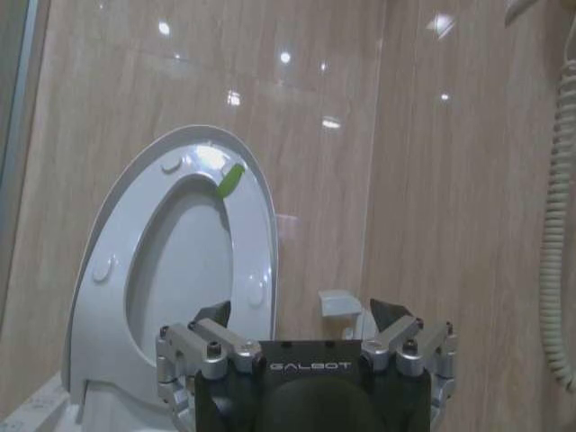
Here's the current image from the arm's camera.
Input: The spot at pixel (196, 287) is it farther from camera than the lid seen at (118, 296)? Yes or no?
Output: Yes.
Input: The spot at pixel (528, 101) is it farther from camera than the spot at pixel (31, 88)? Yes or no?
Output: No.
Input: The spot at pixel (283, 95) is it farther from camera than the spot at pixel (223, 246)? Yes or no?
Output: Yes.
